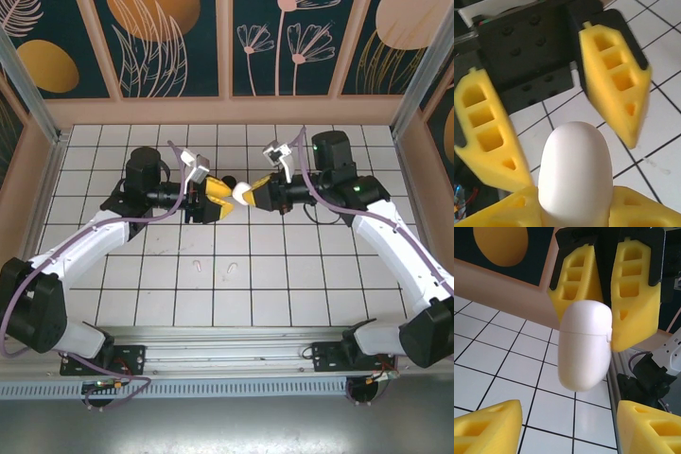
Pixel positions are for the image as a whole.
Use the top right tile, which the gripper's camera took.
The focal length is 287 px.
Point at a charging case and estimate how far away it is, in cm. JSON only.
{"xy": [573, 170], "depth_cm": 7.7}
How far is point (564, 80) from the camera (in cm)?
18.3
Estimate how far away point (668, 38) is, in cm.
53.8
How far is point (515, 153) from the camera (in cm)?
12.6
